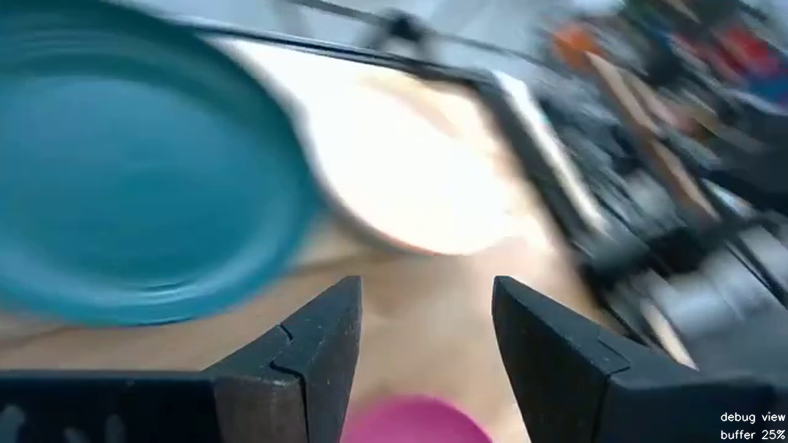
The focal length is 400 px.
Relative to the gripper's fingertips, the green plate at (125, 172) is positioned 174 mm to the left, 4 mm up and 136 mm forward.
